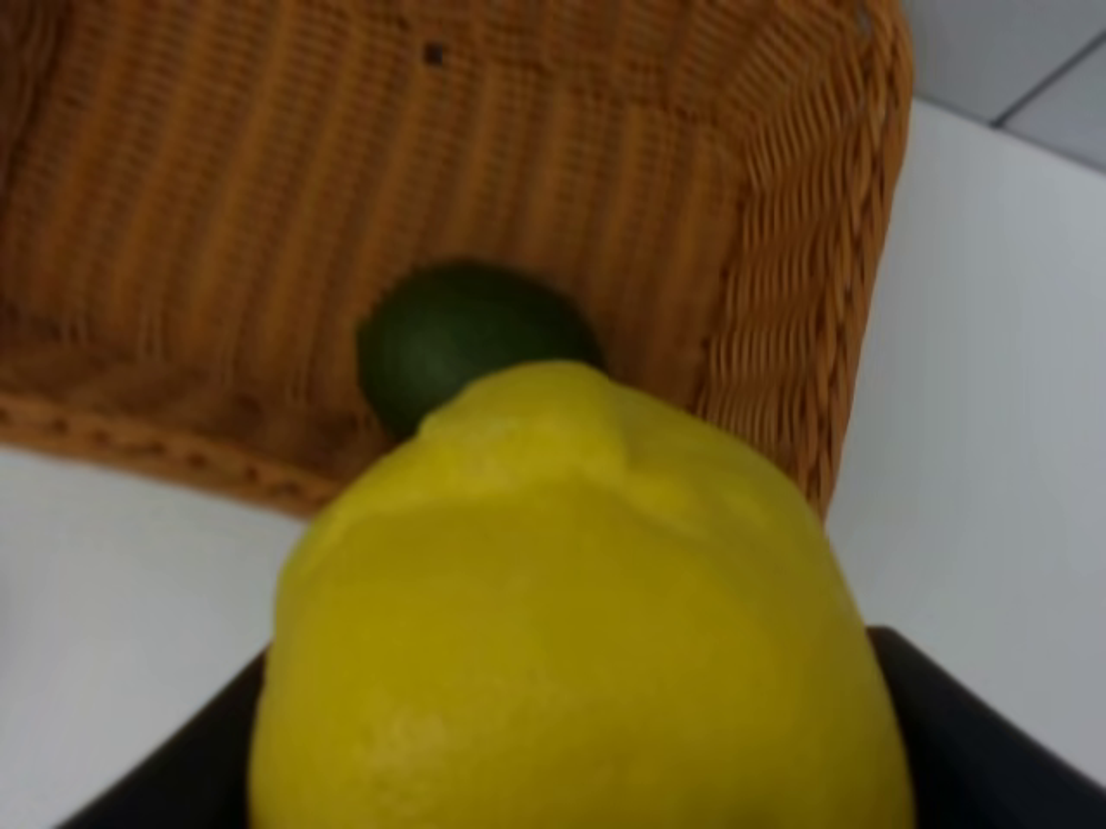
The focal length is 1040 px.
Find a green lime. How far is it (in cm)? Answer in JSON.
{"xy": [469, 337], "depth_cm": 29.1}
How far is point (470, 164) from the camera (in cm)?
38.0
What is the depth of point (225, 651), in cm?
34.4
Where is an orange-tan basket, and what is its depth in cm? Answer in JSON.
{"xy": [208, 192], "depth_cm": 36.3}
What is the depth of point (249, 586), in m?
0.35
